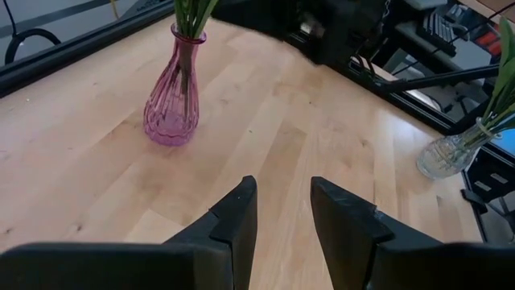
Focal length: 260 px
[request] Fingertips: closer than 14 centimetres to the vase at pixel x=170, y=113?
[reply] nope
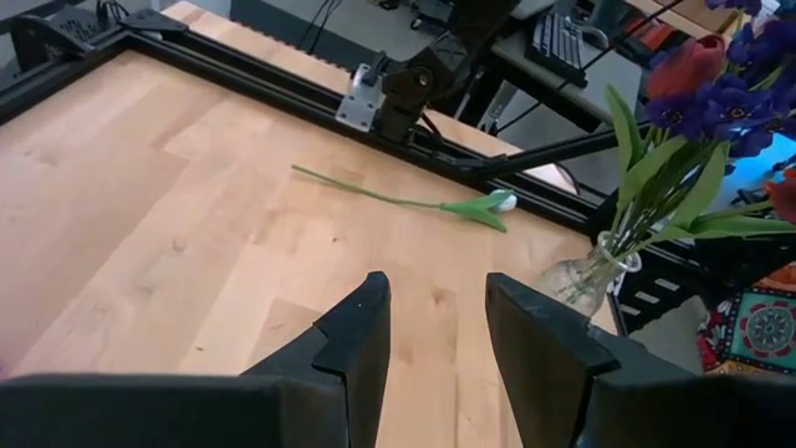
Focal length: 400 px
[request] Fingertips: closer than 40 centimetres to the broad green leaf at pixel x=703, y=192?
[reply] yep
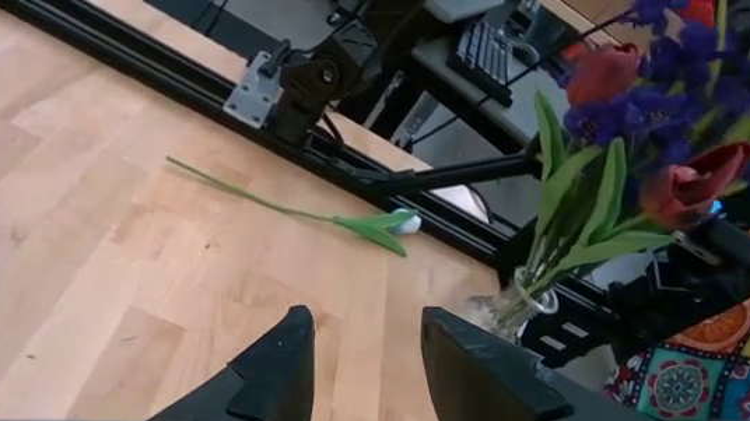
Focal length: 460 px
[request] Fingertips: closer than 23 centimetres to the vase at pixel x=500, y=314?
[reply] nope
